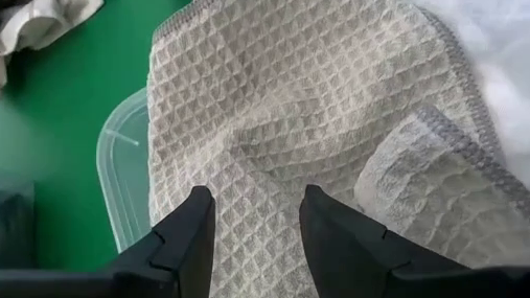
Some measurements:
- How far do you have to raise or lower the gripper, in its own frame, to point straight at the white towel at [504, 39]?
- 50 mm up
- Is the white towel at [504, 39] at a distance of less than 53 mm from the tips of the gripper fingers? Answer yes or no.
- No
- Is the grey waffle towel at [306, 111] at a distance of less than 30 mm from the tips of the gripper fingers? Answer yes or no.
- No
